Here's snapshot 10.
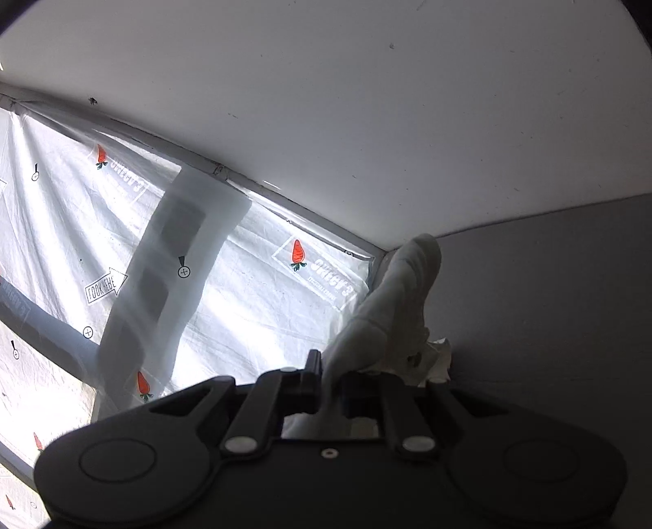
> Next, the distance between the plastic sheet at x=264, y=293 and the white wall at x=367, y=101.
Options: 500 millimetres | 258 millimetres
500 millimetres
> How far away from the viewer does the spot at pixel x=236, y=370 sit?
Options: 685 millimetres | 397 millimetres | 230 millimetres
685 millimetres
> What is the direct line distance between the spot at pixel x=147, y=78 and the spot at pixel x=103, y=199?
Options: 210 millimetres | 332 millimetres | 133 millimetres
332 millimetres
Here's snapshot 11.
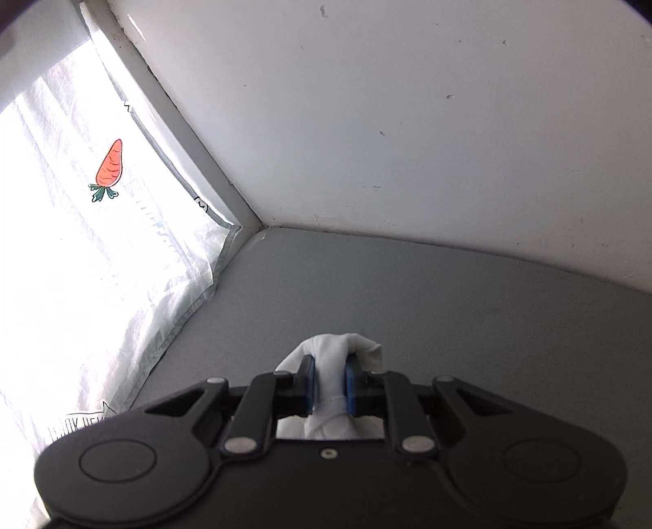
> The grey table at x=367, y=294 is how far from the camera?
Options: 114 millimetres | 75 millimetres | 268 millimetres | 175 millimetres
268 millimetres
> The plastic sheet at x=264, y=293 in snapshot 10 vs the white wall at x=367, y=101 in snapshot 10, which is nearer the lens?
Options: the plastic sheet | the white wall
the white wall
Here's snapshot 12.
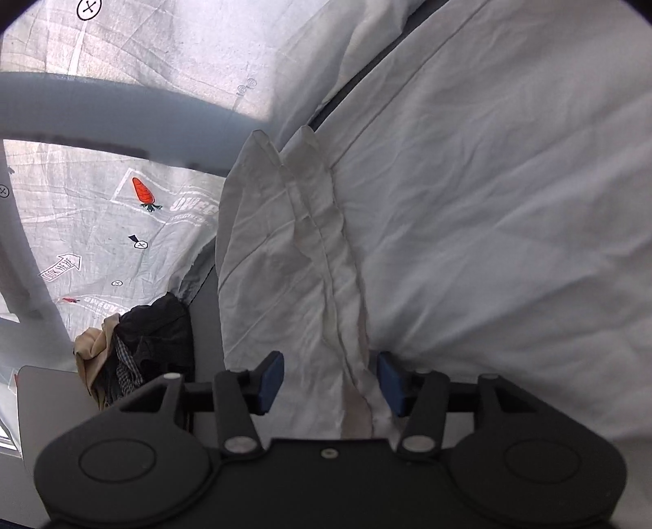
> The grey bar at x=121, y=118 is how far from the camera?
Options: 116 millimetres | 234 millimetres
234 millimetres
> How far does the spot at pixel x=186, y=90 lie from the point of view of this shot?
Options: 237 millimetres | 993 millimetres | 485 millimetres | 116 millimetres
237 millimetres
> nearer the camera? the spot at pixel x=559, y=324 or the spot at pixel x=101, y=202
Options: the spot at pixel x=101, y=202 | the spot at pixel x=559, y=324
the spot at pixel x=559, y=324
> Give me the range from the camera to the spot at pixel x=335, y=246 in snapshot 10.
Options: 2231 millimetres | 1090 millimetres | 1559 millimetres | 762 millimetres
762 millimetres
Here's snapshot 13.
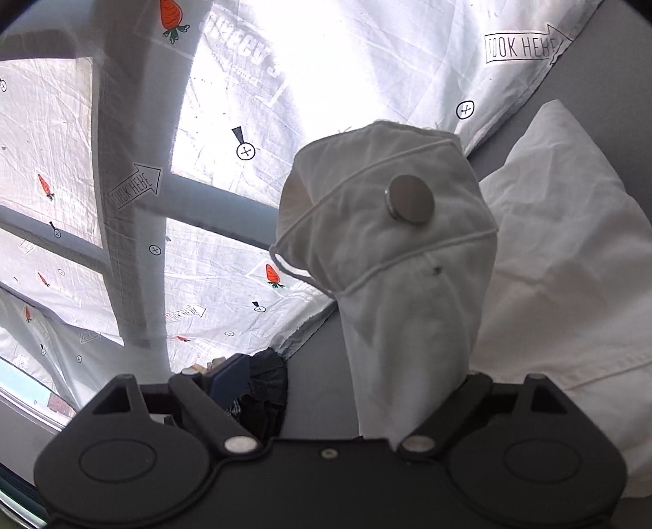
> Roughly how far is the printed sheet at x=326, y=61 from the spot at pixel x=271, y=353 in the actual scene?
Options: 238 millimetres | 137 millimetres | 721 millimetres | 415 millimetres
721 millimetres
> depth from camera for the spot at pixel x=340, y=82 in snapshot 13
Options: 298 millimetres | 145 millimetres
298 millimetres
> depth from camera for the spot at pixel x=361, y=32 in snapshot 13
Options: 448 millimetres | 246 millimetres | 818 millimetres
246 millimetres
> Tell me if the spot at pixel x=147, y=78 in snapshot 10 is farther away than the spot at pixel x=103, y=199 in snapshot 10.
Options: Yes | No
No
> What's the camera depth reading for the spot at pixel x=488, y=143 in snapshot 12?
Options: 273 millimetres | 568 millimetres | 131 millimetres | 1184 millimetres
131 millimetres
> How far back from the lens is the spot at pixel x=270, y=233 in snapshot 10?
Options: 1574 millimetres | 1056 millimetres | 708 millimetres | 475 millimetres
708 millimetres
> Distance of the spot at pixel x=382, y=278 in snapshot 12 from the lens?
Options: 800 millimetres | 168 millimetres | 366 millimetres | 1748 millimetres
168 millimetres
